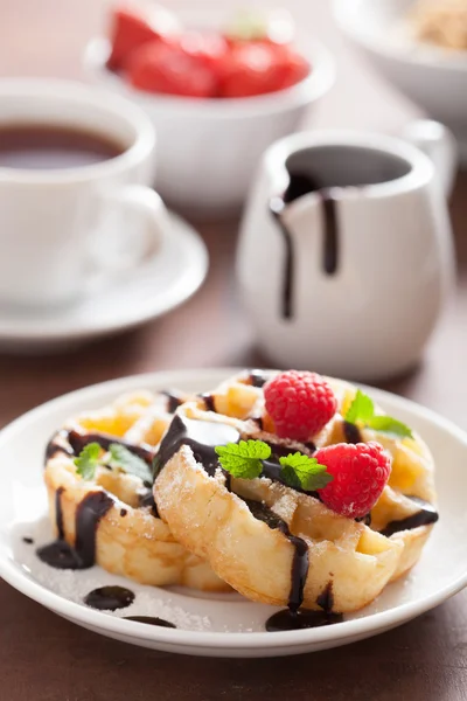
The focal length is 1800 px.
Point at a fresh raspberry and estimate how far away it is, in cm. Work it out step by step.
Pixel: (354, 477)
Opposite edges: (344, 515), (362, 443)
Apparent size = sqrt((362 - 344)^2 + (515 - 443)^2) = 74 px
Actual size: about 2.2 cm
Distance = focal length * actual size / apparent size = 1800 * 2.2 / 74 = 53.5 cm
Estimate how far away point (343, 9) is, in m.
0.906
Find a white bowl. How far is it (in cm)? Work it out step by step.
Pixel: (215, 127)
Opposite edges: (159, 134), (327, 90)
Apparent size = sqrt((327 - 159)^2 + (134 - 90)^2) = 174 px
Actual size: about 7.8 cm
Distance = focal length * actual size / apparent size = 1800 * 7.8 / 174 = 80.7 cm
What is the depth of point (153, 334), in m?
0.726
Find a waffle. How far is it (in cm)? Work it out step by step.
Pixel: (285, 513)
Opposite edges: (161, 457), (418, 557)
Apparent size = sqrt((418 - 161)^2 + (557 - 457)^2) = 276 px
Actual size: about 8.1 cm
Distance = focal length * actual size / apparent size = 1800 * 8.1 / 276 = 52.8 cm
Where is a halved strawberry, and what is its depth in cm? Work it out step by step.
Pixel: (171, 71)
Opposite edges: (129, 60), (217, 84)
Apparent size = sqrt((217 - 129)^2 + (84 - 60)^2) = 91 px
Actual size: about 4.2 cm
Distance = focal length * actual size / apparent size = 1800 * 4.2 / 91 = 83.1 cm
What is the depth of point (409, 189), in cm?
66.6
